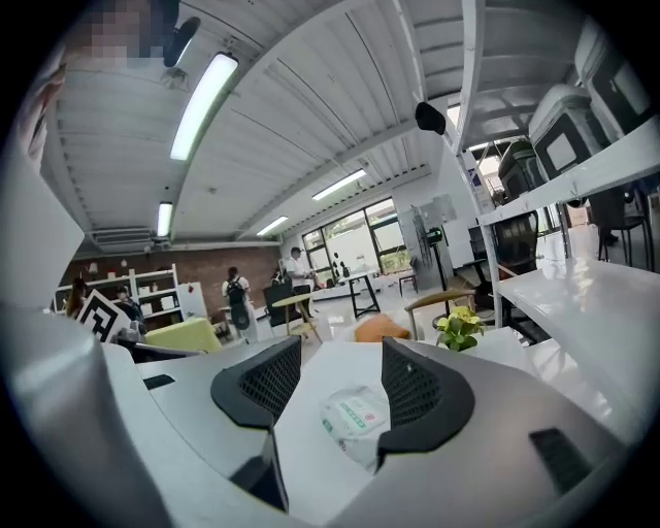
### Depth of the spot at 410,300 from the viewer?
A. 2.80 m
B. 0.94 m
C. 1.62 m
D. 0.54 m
A. 2.80 m

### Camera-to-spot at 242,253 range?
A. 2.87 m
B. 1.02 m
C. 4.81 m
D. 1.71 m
C. 4.81 m

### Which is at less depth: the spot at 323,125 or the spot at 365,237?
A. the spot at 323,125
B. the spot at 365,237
A. the spot at 323,125

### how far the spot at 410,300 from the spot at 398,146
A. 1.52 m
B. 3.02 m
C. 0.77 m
B. 3.02 m

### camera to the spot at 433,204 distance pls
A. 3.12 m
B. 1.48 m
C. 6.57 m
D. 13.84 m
A. 3.12 m

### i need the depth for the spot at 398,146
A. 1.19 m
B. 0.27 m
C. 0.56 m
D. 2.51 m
D. 2.51 m

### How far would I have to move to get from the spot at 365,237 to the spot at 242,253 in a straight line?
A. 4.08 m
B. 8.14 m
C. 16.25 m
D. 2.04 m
A. 4.08 m

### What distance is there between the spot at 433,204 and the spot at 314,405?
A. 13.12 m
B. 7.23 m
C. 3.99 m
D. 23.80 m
C. 3.99 m

